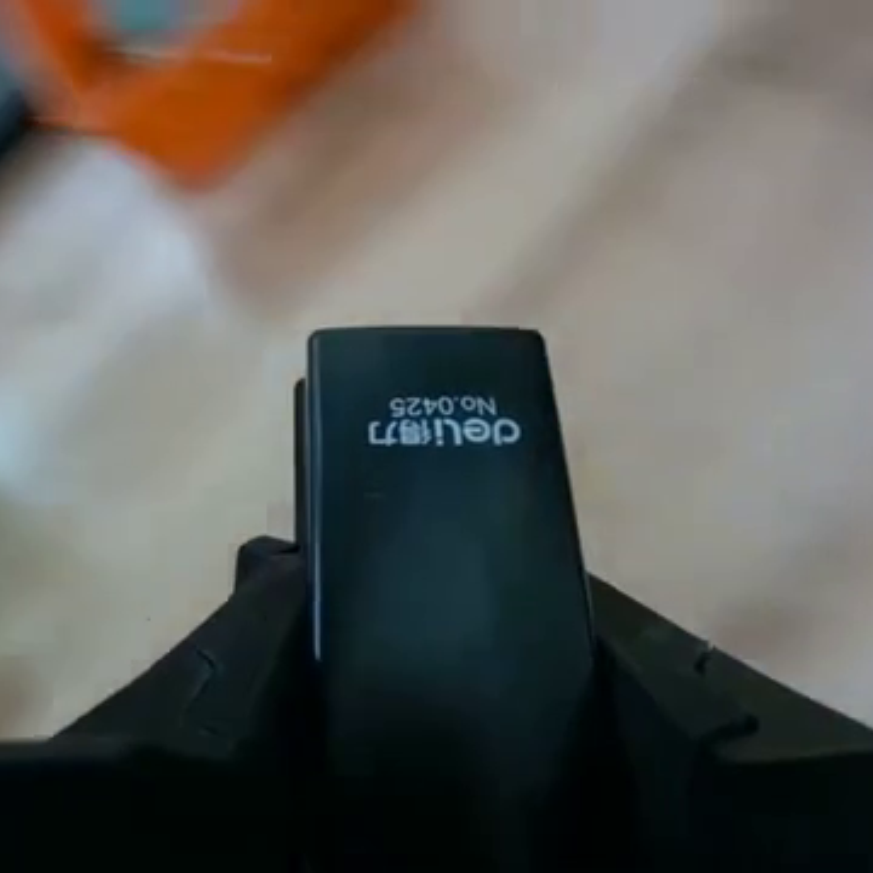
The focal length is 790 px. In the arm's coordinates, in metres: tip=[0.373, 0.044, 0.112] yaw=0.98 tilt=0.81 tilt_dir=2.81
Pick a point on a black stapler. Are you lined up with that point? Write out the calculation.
Black stapler: pixel (444, 558)
Spot straight below the gripper: (423, 580)
Error right in the image ~ 0.007 m
Error up in the image ~ -0.005 m (measured parallel to the ground, though from here the point appears above the landing spot)
Image right, in the arm's axes = (cos(yaw), sin(yaw)) = (cos(0.98), sin(0.98)) = (0.557, 0.830)
Image up, in the arm's axes = (-sin(yaw), cos(yaw)) = (-0.830, 0.557)
Move = error right * image right + error up * image up = 0.007 * (0.557, 0.830) + (-0.005) * (-0.830, 0.557) = (0.008, 0.003) m
Goal = tip + move = (0.373, 0.044) + (0.008, 0.003) = (0.381, 0.047) m
Distance to move = sqrt(0.008**2 + 0.003**2) = 0.009 m
Lined up (within 0.02 m)? 0.009 < 0.02, so yes
